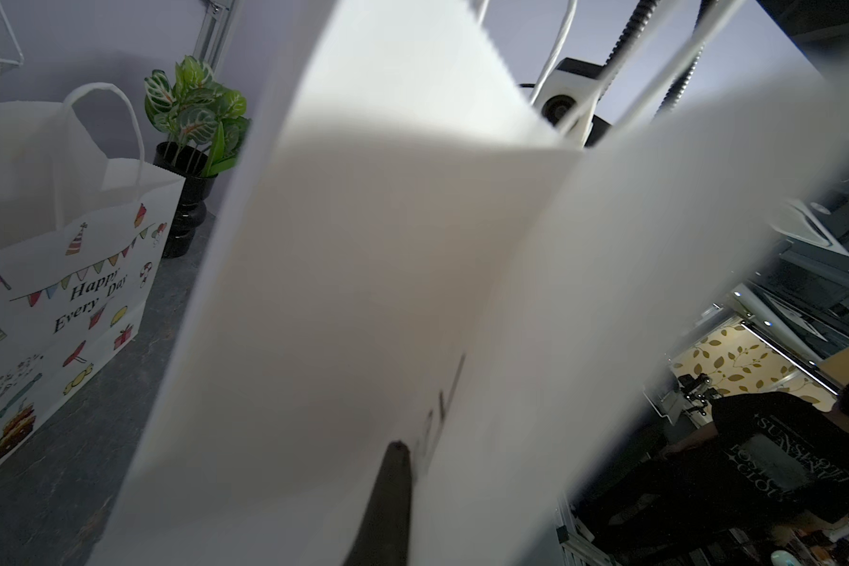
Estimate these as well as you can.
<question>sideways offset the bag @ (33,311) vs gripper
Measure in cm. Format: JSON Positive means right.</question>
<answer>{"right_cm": -29.6}</answer>
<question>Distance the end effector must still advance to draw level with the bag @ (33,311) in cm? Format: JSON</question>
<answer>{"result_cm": 15.4}</answer>
